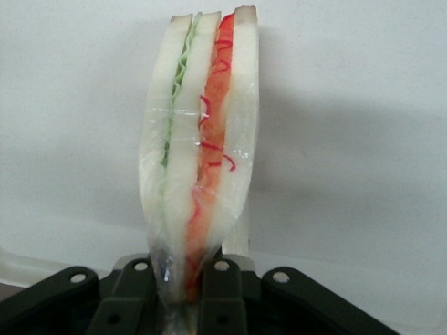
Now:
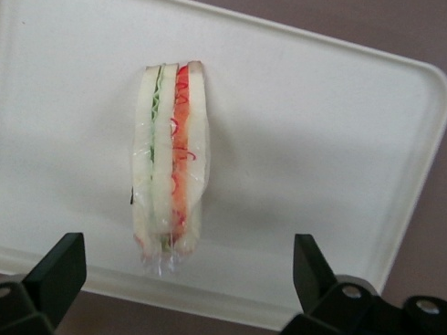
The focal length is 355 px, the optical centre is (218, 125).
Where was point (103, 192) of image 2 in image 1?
[125, 186]
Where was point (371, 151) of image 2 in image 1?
out of view
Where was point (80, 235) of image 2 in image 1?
on the gripper
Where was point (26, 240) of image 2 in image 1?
[42, 247]
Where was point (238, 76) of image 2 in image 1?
[286, 25]
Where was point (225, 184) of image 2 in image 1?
[276, 169]
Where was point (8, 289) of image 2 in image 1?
on the gripper
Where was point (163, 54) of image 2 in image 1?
[185, 4]
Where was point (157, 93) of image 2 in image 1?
[184, 56]
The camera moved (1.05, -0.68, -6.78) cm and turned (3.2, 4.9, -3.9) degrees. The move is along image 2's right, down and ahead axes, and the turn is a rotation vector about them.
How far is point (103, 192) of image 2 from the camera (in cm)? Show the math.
In image 1: (125, 186)
Lens distortion: small
Without the rotation = (125, 186) rotated by (-3.2, -4.9, 3.9) degrees = (86, 201)
Shift in x = 86 - 103 = -17 px
Pixels from centre = 86 - 218 = -132 px
Depth = (focal length · move right - pixels from centre · move ahead) / shift = (355 · 1.05 - (-132) · (-6.78)) / (-17) = (372.75 - 894.96) / (-17) = -522.21 / (-17) = 30.7 cm
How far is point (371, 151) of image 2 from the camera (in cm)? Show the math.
In image 1: out of view, so can't triangulate
Depth by eye ≈ 30.7 cm
